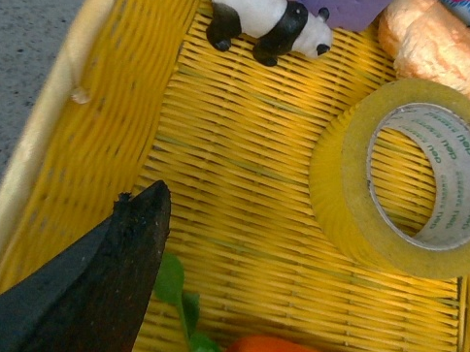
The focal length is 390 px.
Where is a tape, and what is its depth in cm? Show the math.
Location: (461, 144)
Opposite edges: (391, 268), (428, 81)
Size in the image = sqrt((428 - 391)^2 + (268 - 81)^2) = 191 px
Physical size: about 10.7 cm
Depth = focal length * physical size / size in the image = 390 * 10.7 / 191 = 21.8 cm
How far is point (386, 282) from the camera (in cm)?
23.6
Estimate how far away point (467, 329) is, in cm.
24.0
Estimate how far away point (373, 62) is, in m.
0.280
